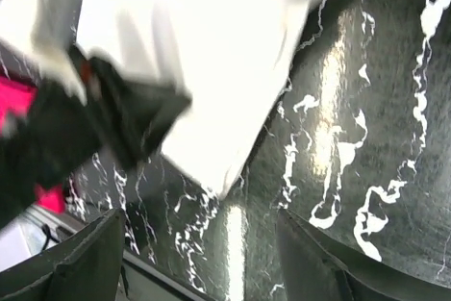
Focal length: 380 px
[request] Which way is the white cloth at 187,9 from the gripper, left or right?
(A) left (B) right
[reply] A
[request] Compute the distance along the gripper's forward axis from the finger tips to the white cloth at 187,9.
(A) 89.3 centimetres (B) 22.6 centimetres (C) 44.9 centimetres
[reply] B
